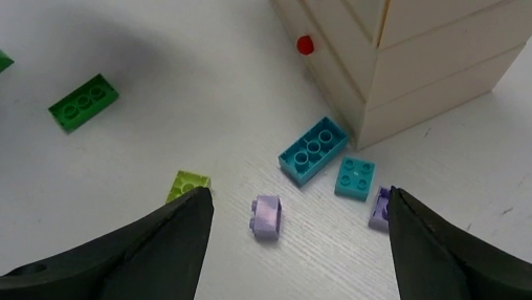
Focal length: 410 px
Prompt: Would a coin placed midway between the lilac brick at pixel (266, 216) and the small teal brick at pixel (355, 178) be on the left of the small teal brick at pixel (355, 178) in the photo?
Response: yes

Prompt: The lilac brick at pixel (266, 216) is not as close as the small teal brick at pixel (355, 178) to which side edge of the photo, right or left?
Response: right

